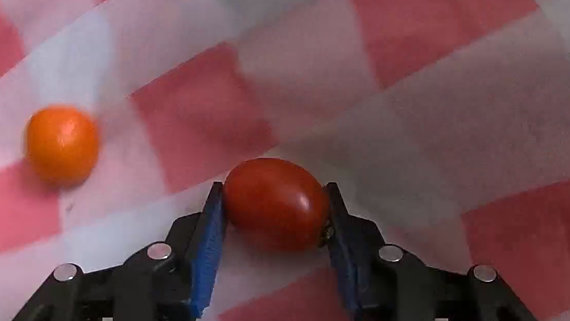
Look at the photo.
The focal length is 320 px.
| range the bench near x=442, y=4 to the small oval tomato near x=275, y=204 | 8.2 cm |
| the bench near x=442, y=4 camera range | 8.3 cm |
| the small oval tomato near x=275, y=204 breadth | 3.6 cm |
